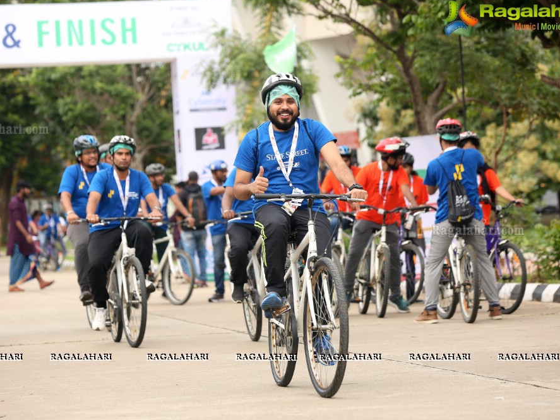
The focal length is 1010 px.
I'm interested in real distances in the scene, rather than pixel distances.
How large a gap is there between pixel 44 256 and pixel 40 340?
58.5 feet

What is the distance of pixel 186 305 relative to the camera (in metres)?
14.5

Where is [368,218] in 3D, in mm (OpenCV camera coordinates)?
(1026, 95, 11790)

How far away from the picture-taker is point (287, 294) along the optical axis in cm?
682

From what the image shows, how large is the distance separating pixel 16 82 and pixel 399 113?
1666cm

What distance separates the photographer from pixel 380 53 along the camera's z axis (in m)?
19.2

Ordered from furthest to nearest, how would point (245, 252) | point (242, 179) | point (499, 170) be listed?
point (499, 170) > point (245, 252) > point (242, 179)

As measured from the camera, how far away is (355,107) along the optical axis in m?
33.1

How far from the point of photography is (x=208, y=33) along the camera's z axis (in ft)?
66.5

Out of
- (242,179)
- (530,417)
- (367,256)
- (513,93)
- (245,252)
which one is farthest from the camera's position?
(513,93)

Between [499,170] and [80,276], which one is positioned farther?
[499,170]

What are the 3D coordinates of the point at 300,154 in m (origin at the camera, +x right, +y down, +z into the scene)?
(0.14, -0.38, 7.00)

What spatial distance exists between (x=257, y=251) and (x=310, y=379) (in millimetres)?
3124

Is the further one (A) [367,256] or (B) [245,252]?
(A) [367,256]

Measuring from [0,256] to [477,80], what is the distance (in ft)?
100.0

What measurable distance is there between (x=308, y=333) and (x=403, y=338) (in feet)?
10.1

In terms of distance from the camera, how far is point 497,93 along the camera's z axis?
57.0ft

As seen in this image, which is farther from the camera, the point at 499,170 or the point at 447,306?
the point at 499,170

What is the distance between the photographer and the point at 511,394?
6064 millimetres

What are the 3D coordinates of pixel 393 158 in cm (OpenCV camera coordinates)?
(130, -58, 1160)

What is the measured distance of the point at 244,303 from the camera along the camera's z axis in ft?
32.4

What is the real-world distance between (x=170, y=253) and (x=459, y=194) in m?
5.97

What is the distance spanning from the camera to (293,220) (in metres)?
6.84
